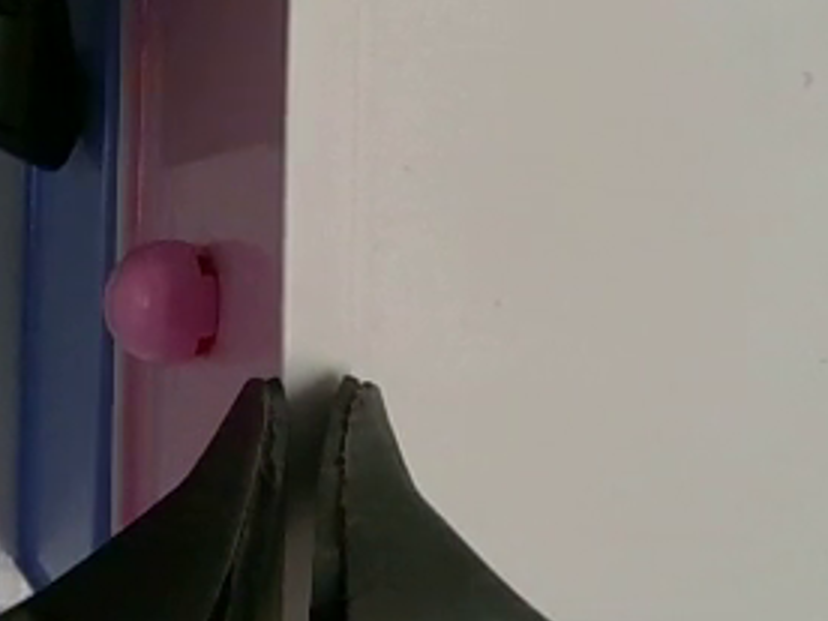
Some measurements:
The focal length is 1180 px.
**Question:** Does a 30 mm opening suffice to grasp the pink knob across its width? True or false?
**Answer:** true

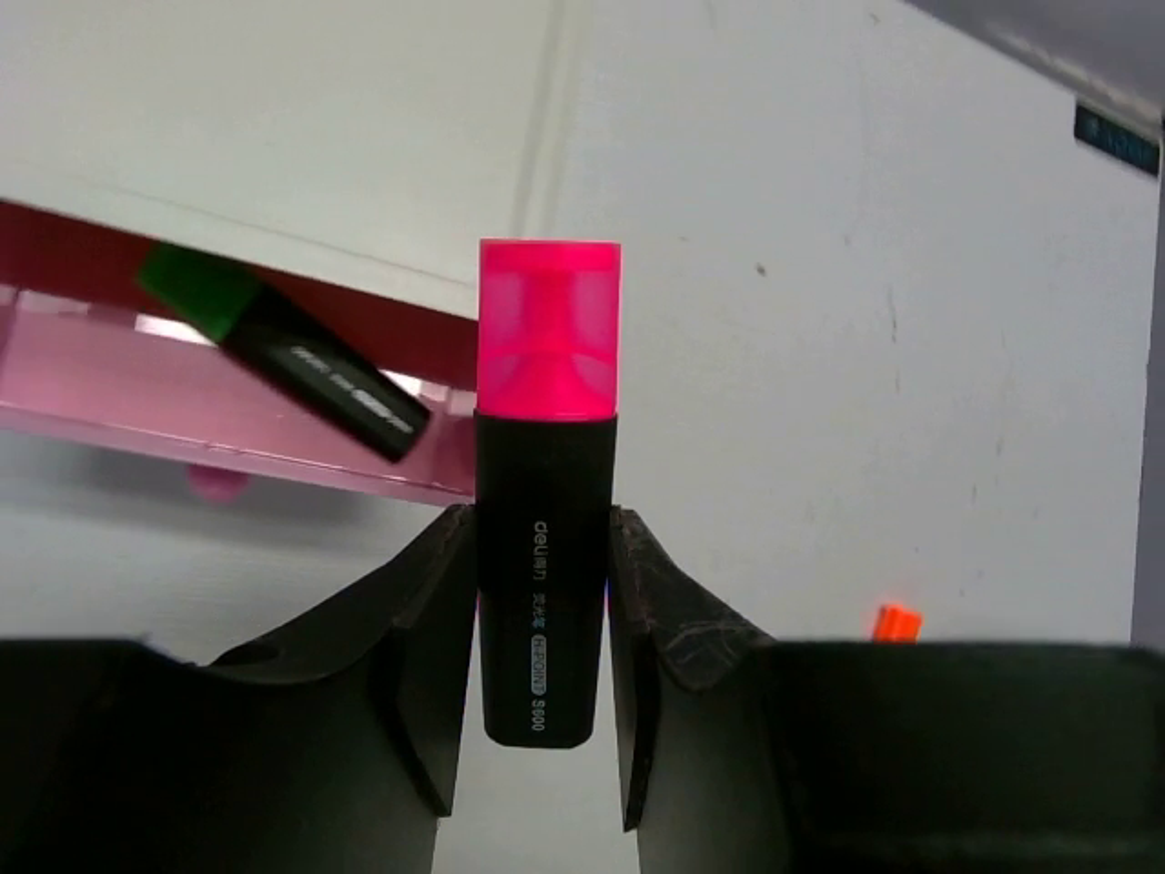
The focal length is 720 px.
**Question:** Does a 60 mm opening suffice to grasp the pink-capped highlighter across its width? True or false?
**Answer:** true

